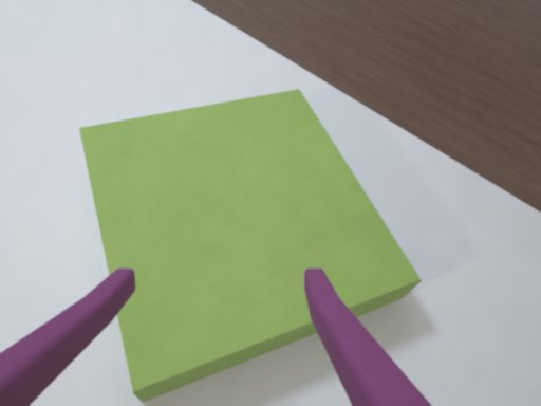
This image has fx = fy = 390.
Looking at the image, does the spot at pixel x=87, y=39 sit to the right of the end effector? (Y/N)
N
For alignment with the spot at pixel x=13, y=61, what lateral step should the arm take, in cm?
left: 24.5
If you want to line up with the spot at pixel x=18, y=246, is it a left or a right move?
left
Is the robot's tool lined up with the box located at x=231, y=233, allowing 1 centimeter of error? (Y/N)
N
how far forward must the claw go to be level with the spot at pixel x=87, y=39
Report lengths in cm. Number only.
34.0
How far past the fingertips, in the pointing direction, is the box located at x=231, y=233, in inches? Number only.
5.4
